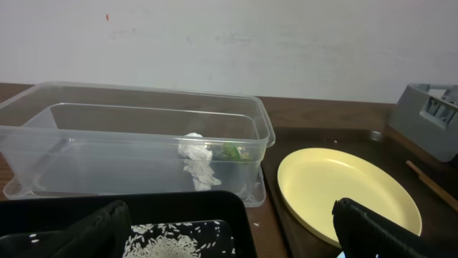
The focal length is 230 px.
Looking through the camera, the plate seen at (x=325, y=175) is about 36.6 centimeters away.
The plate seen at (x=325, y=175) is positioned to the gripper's right.
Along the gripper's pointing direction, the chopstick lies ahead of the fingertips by 23.4 centimeters.
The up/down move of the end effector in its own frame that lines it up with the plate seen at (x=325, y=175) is 15.4 centimeters down.
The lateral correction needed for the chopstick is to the right.
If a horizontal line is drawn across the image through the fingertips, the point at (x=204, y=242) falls below it.
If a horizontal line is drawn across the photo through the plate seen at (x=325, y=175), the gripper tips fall below it.
